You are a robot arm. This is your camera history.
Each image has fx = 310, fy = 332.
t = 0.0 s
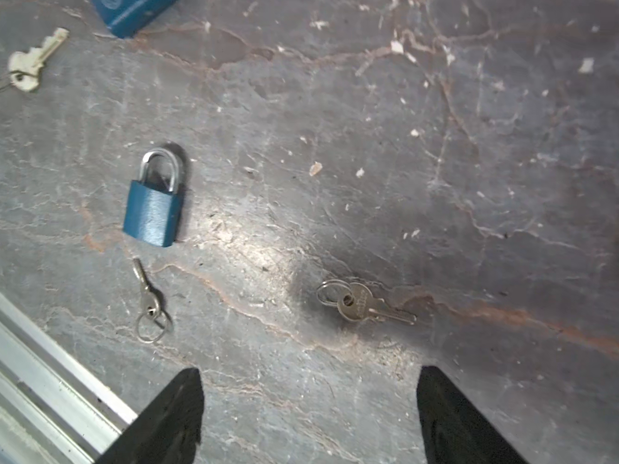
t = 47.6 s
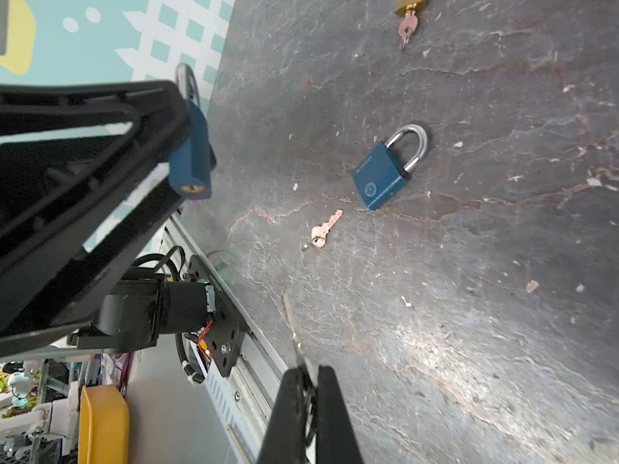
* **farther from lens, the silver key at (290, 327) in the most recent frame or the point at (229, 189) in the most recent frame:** the point at (229, 189) in the most recent frame
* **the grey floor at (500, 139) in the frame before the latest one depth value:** 4.5 inches
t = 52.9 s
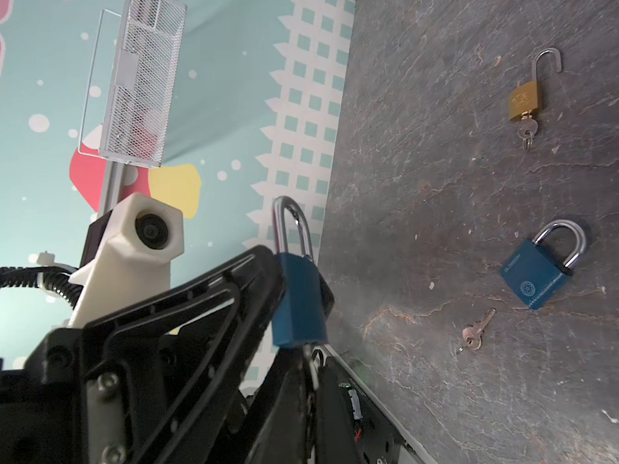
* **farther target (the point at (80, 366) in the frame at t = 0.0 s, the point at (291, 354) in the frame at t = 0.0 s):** the point at (80, 366) in the frame at t = 0.0 s
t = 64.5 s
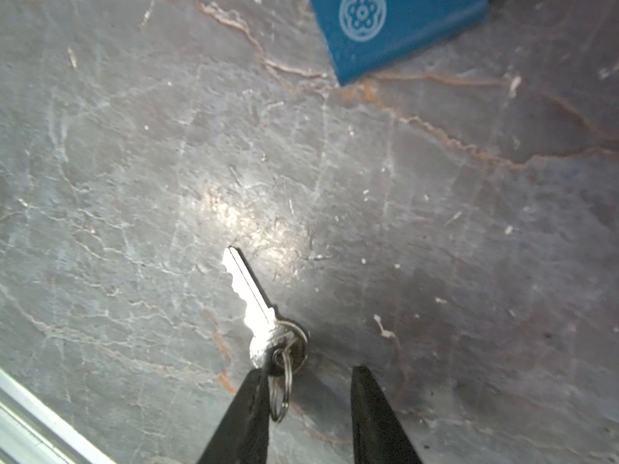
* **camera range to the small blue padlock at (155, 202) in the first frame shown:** 5.7 inches
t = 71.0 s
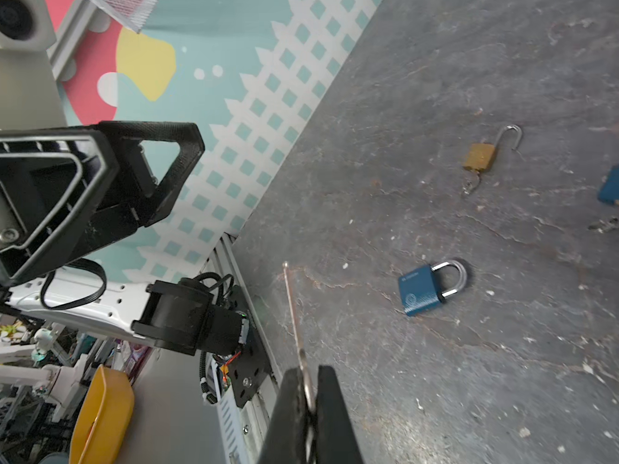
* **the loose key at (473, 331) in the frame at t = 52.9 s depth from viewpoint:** 11.4 inches
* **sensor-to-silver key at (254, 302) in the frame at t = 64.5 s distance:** 4.1 inches
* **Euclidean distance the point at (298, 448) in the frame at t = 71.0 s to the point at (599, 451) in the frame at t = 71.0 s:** 8.4 inches
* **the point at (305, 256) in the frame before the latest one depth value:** 3.8 inches
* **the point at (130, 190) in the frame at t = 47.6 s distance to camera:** 3.5 inches
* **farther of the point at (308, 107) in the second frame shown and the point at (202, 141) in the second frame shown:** the point at (308, 107) in the second frame shown
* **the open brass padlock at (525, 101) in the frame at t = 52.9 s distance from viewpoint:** 10.0 inches
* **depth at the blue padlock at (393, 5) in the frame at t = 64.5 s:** 2.5 inches
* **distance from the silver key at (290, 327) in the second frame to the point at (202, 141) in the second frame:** 9.5 inches
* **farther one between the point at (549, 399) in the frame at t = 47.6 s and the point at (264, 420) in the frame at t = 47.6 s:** the point at (264, 420) in the frame at t = 47.6 s
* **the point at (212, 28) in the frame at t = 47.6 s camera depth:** 23.8 inches
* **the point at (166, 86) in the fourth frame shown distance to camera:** 3.6 inches
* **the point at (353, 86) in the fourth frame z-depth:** 3.2 inches
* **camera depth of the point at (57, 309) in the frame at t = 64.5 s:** 4.8 inches
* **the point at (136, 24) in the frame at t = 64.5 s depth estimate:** 3.5 inches
